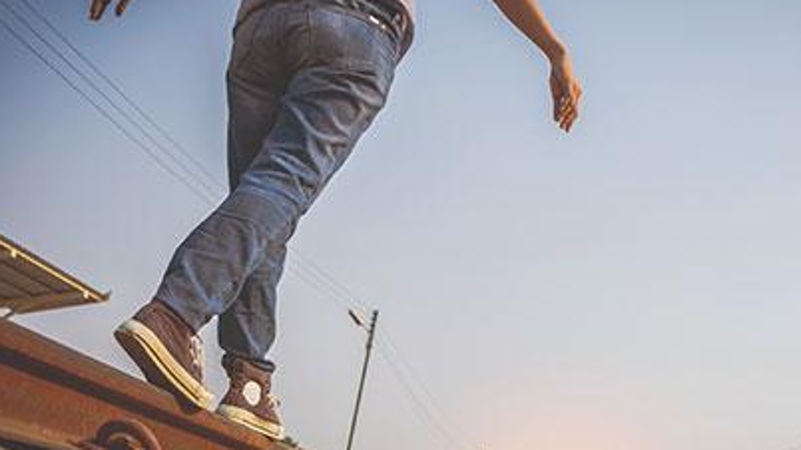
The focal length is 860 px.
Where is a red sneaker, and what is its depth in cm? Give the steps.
Location: (166, 353)
Edge pixels: (136, 313), (208, 407)
Span in pixels = √((208 − 136)² + (407 − 313)²) = 118 px
Physical span ≈ 24.7 cm
Depth = focal length × physical span / span in pixels = 860 × 24.7 / 118 = 180.0 cm
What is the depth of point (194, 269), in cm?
186.8
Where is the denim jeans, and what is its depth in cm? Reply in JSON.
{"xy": [279, 156], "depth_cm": 206.5}
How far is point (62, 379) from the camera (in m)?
1.677
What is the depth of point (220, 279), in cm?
191.4
